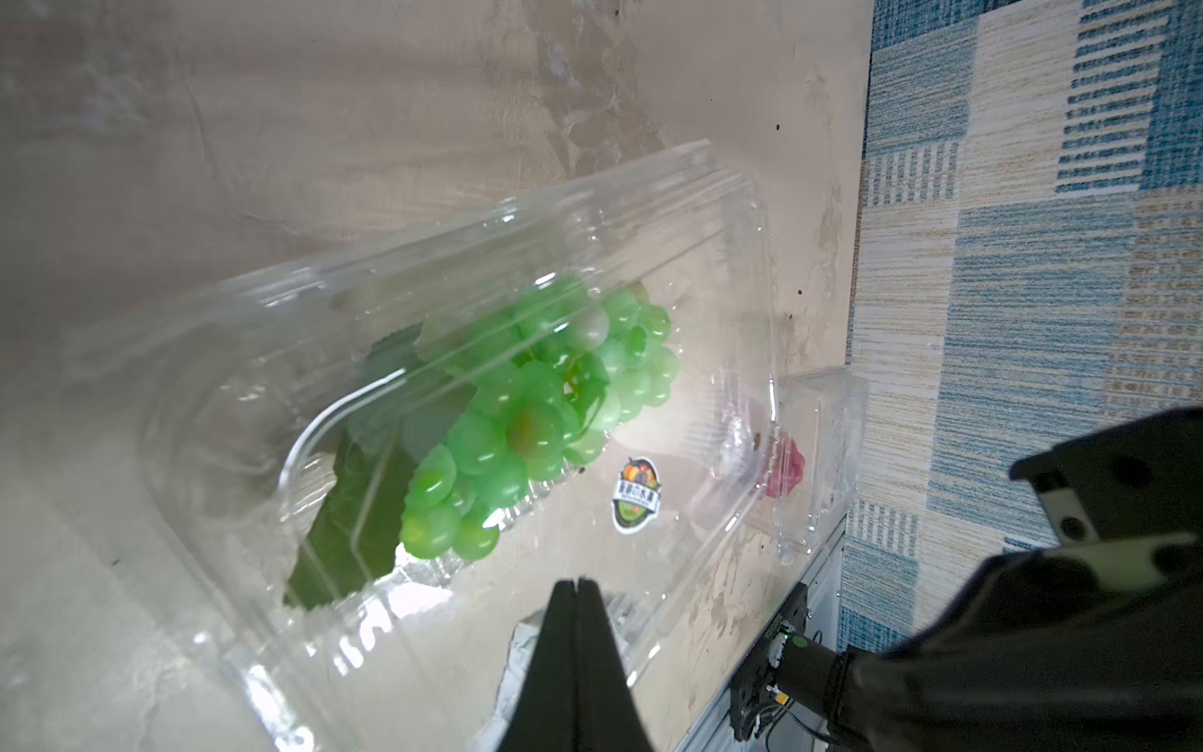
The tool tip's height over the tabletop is 9.8 centimetres.
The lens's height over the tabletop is 15.9 centimetres.
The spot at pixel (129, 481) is 0.0 centimetres above the tabletop.
